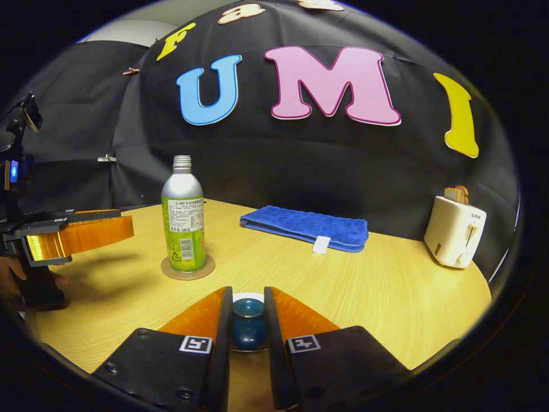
- Work out whether the surface at x=149, y=105 or the surface at x=277, y=322 is the more distant one.
- the surface at x=149, y=105
- Report the depth value at the surface at x=334, y=95.
- 16.1 inches
- Give the depth of the surface at x=135, y=304 relative to the camera.
- 6.6 inches
- Please estimate how far the surface at x=277, y=322 lies from the surface at x=401, y=201.
- 20.8 inches
- Can you tell how far the surface at x=401, y=201 is from the camera?
- 17.6 inches
